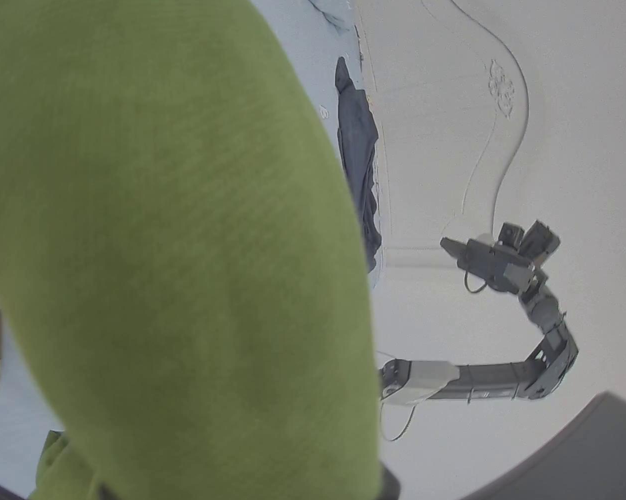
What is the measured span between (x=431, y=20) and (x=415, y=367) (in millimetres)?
1253

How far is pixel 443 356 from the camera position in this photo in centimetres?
114.5

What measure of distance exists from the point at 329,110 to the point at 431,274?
80.9cm

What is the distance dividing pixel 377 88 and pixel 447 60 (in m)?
0.32

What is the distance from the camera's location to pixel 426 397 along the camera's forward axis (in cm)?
50.7

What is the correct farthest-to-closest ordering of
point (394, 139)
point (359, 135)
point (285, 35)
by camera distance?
point (394, 139) > point (359, 135) > point (285, 35)

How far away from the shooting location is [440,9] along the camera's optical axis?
792 mm

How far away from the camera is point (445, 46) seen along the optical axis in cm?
84.0

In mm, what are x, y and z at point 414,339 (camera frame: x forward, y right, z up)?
(1182, 465, -409)

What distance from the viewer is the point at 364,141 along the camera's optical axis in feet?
2.96

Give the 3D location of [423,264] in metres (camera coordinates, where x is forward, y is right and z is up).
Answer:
(1.100, 0.465, -0.069)

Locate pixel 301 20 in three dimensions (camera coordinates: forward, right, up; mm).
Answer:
(465, 3, 530)

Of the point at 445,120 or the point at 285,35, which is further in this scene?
the point at 445,120

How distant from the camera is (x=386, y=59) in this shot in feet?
3.12

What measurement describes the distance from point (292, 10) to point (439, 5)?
860 millimetres

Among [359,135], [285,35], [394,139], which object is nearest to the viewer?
[285,35]

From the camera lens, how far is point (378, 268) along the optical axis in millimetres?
1096

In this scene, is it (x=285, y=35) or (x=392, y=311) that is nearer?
(x=285, y=35)

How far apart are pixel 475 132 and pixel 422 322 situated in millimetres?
806

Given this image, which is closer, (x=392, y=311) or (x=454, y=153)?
(x=454, y=153)

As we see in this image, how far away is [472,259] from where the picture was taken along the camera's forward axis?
0.39 m

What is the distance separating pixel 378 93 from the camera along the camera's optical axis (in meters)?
1.01

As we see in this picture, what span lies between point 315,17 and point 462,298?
1145mm
